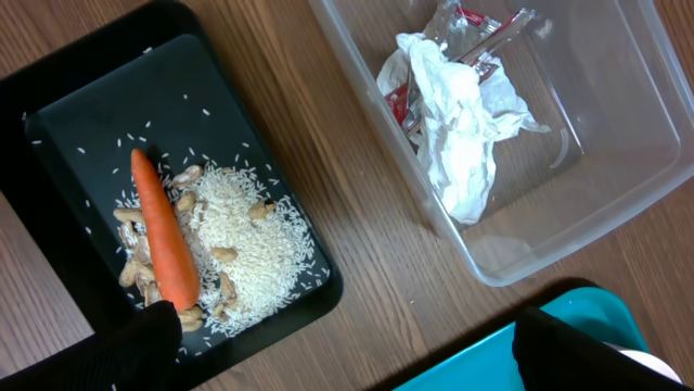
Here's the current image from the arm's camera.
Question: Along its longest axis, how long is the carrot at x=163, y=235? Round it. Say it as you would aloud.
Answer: Five inches

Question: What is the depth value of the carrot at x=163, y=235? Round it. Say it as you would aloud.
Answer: Eleven inches

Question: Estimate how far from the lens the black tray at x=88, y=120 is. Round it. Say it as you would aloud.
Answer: Twelve inches

